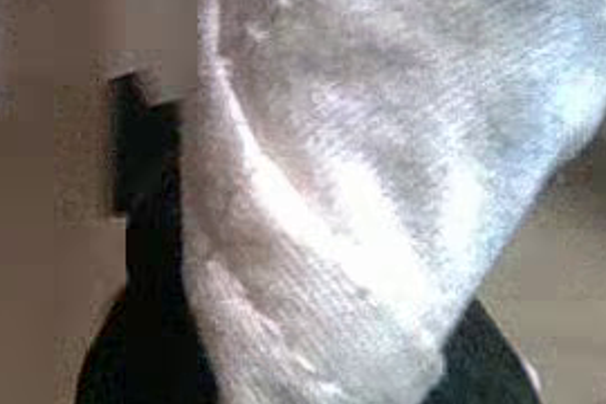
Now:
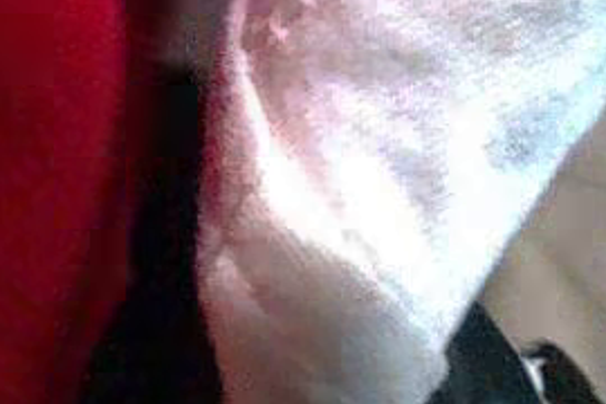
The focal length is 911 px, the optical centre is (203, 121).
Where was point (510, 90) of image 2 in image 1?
moved
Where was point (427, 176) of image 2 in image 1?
moved
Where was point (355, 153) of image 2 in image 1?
moved
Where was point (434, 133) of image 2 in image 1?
moved
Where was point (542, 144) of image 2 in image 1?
on the gripper
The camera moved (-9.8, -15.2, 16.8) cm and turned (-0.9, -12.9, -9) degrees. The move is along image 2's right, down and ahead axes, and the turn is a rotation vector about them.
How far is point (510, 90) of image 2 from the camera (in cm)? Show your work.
Same point in image 1: it moved, so can't triangulate
Estimated depth ≈ 5.6 cm
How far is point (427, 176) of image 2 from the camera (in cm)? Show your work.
Same point in image 1: it moved, so can't triangulate
Estimated depth ≈ 5.5 cm
